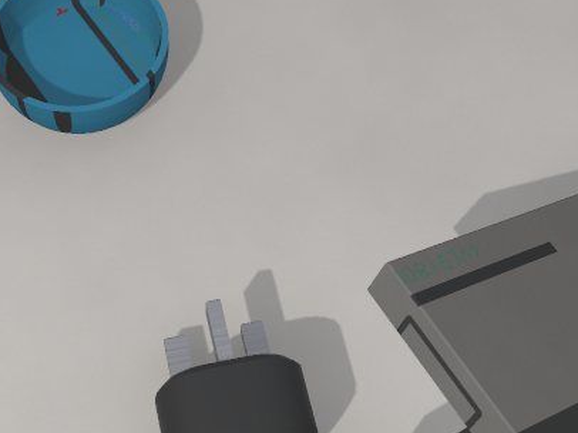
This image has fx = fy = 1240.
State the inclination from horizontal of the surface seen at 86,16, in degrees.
0
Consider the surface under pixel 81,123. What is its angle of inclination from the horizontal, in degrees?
82
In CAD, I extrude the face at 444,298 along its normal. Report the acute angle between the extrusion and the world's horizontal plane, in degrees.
69
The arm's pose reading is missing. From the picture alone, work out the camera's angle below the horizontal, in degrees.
60
